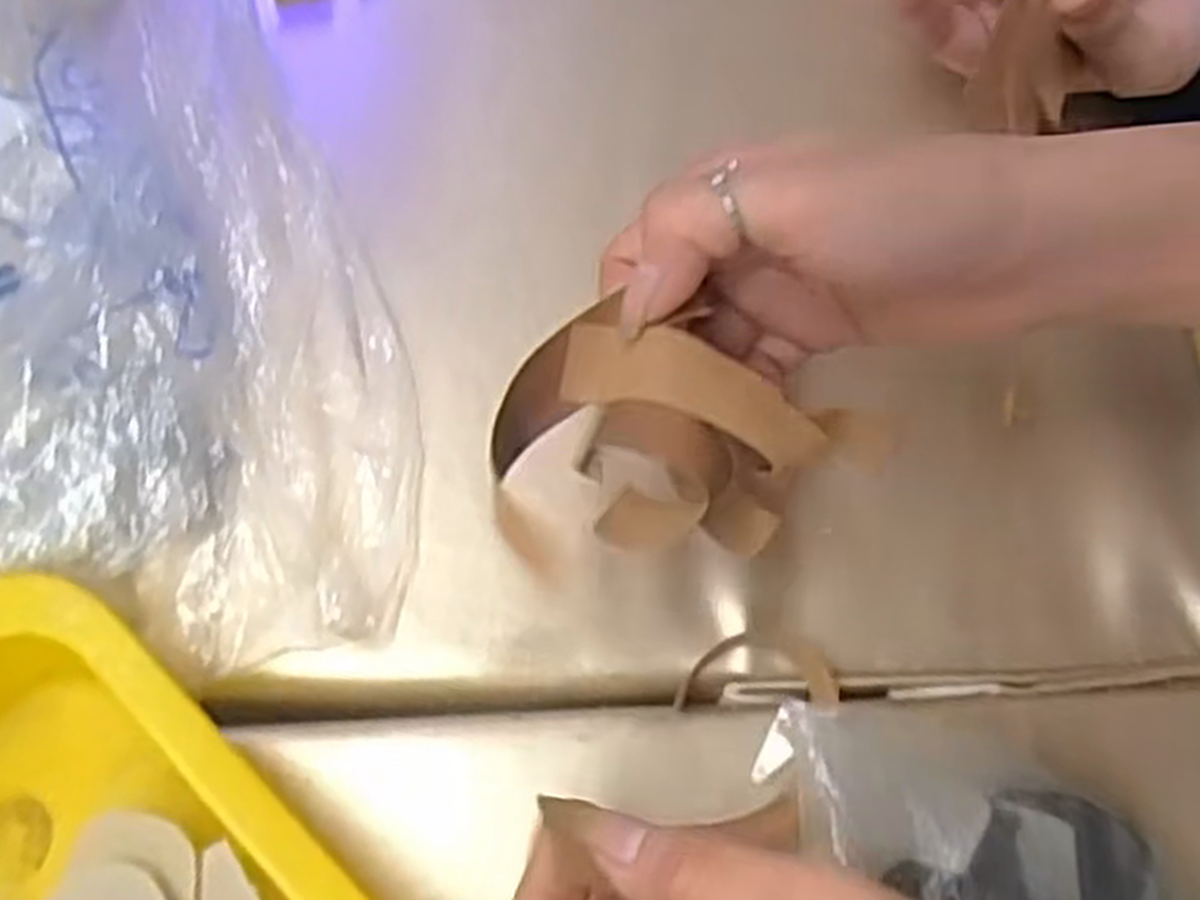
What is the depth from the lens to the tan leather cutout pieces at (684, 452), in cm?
28.6
